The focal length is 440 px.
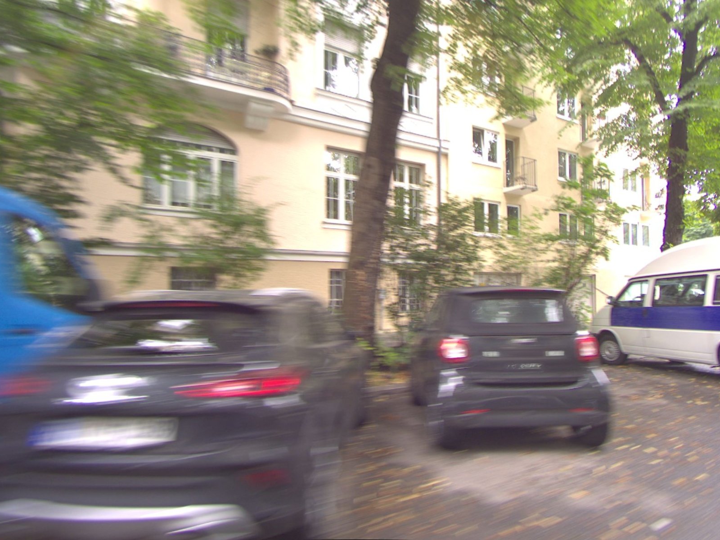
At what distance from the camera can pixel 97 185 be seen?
1077 cm

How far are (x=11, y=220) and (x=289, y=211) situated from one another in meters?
10.2

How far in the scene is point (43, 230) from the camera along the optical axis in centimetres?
349

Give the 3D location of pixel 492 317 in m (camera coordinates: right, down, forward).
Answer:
(1.34, 0.46, 4.46)

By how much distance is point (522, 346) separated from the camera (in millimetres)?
3947

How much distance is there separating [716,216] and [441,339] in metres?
23.1

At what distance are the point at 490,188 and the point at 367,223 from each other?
11.8 m

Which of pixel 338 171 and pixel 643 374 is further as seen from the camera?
pixel 338 171

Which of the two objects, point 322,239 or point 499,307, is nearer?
point 499,307

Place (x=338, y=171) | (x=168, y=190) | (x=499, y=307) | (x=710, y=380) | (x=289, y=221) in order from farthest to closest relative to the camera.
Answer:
(x=338, y=171) → (x=289, y=221) → (x=168, y=190) → (x=710, y=380) → (x=499, y=307)

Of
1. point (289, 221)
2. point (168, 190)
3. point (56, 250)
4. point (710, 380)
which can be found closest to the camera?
point (56, 250)

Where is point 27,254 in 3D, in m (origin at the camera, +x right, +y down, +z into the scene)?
(-2.48, -0.12, 3.31)

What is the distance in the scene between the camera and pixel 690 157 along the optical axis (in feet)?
46.3

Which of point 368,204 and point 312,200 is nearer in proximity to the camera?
point 368,204

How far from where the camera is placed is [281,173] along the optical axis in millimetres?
13312

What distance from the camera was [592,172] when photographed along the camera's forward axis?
9966mm

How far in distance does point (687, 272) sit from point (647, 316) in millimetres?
1100

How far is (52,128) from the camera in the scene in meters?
5.99

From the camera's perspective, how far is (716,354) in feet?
23.7

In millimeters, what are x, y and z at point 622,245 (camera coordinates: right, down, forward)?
(13762, -1234, 23279)

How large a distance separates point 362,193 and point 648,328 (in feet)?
19.7

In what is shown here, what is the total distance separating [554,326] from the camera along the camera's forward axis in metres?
4.12

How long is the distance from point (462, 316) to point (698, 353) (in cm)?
572
